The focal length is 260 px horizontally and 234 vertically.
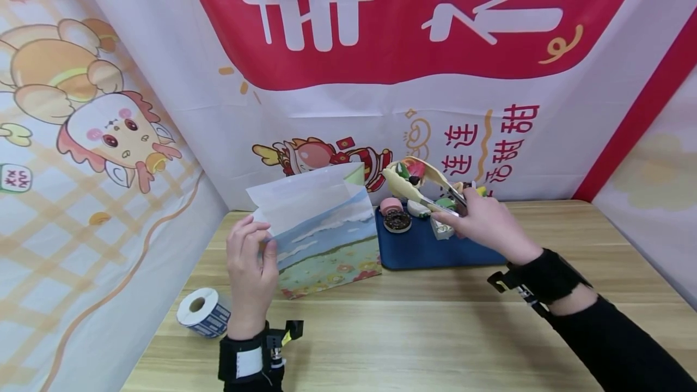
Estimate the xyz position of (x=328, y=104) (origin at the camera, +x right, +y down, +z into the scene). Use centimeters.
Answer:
(-5.0, -20.1, 52.3)

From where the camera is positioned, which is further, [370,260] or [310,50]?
[370,260]

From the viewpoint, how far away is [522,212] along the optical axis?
2.247 feet

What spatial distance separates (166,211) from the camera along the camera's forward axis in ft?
1.930

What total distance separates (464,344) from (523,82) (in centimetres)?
53.9

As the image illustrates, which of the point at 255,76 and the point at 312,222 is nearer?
the point at 312,222

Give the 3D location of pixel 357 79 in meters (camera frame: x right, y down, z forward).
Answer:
(0.007, -0.242, 0.493)

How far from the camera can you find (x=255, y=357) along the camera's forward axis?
328 millimetres

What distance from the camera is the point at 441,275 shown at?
563mm

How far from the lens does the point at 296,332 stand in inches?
15.37

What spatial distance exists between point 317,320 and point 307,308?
0.111 ft

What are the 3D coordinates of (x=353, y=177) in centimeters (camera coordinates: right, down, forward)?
(0.0, -3.5, 46.1)

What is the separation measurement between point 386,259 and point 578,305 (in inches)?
13.84

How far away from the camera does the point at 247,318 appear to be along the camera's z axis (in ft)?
1.113

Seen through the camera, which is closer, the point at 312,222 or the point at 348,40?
the point at 312,222

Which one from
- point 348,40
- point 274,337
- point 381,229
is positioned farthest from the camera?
point 381,229

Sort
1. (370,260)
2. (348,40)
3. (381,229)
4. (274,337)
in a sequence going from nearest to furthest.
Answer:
1. (274,337)
2. (348,40)
3. (370,260)
4. (381,229)

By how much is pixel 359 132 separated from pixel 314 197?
19.8 centimetres

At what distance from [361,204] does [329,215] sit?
5.4 centimetres

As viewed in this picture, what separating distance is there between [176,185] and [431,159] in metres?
0.611

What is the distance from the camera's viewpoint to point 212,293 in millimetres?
487

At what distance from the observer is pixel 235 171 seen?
71.5cm

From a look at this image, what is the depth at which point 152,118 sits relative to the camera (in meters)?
0.572
